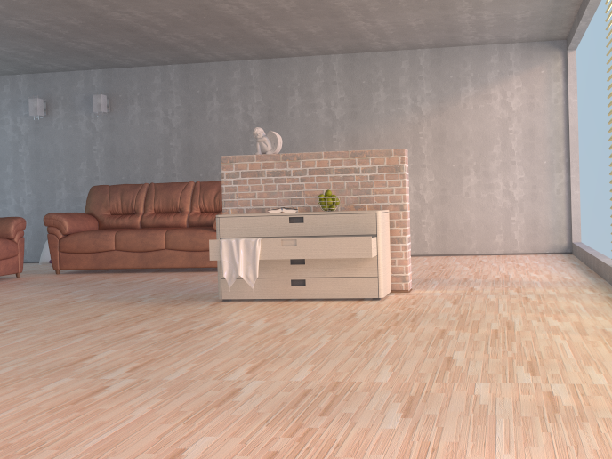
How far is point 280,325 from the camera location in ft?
14.6

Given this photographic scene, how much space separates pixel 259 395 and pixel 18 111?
8794mm

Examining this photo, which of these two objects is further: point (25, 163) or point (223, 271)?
point (25, 163)

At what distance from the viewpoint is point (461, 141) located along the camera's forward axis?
9192 millimetres

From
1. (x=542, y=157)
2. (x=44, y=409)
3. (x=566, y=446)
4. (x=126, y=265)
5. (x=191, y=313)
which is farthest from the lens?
(x=542, y=157)

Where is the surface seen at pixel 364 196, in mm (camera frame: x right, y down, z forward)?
(431, -247, 5807)

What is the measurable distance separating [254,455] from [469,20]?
21.3 feet

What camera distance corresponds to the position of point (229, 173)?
605 cm

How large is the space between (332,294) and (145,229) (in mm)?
3501

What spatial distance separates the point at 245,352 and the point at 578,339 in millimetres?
1555

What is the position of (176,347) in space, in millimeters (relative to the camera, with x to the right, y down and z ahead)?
(-623, 569, 3880)

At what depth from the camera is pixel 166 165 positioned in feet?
33.2

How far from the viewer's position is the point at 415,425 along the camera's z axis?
2.37 m

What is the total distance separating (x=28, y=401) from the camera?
290 cm

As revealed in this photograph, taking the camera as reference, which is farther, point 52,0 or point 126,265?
point 126,265

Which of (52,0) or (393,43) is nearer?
(52,0)

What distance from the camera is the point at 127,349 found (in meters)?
3.89

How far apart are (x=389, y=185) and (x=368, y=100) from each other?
3889 mm

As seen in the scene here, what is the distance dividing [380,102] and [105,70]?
359cm

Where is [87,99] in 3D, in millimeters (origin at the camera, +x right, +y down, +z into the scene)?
(-2802, -1680, 10332)

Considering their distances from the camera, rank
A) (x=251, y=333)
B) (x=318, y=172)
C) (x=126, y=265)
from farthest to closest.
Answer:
(x=126, y=265), (x=318, y=172), (x=251, y=333)

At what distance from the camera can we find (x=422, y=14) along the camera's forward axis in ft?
24.7

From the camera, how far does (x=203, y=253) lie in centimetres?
817
